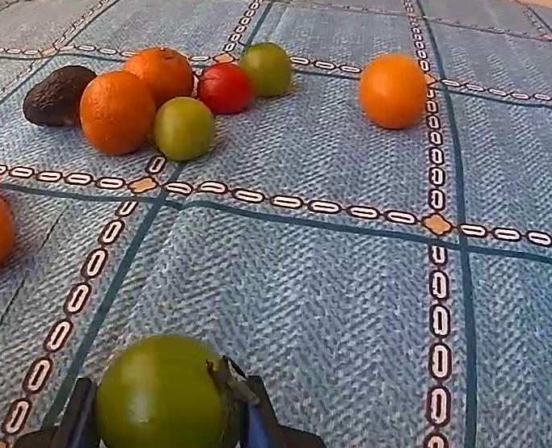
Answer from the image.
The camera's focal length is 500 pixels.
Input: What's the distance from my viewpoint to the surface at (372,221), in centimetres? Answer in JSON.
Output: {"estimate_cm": 19.8}
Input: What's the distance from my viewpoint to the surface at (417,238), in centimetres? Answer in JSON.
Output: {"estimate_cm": 19.2}
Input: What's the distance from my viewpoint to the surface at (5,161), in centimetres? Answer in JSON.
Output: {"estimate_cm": 22.1}
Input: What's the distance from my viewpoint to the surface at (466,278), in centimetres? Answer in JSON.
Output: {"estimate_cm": 17.8}
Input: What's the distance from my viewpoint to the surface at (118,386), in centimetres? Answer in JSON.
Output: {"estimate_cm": 10.0}
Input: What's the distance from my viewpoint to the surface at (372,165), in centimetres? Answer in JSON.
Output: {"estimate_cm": 22.5}
